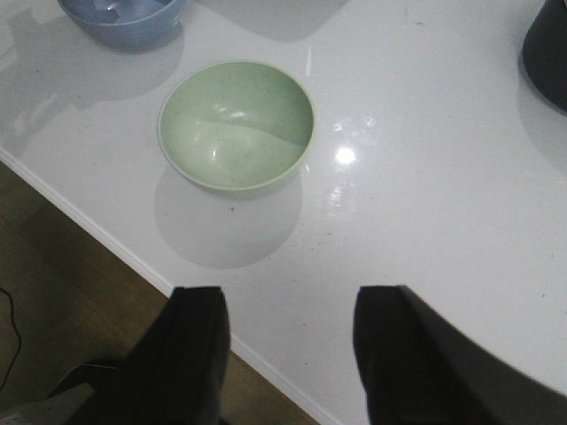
(1) Where along the depth axis is point column 287, row 390, counting from the camera? Use a full sentence.
Solution: The photo places point column 287, row 390 at a depth of 13.3 inches.
(2) Find the depth of point column 373, row 219. Use a full sentence.
Solution: The photo places point column 373, row 219 at a depth of 15.6 inches.
(3) How far apart, point to point, are point column 85, row 285 and point column 373, row 219? Use a full sentence.
Solution: Going straight from point column 85, row 285 to point column 373, row 219 covers 37.9 inches.
(4) Guess how far point column 497, row 319 is from the lens. Use a full sentence.
Solution: The camera sees point column 497, row 319 at a depth of 14.1 inches.
(5) camera to point column 549, row 60 distance pls
Tell me briefly.
Solution: The scene depth at point column 549, row 60 is 16.9 inches.
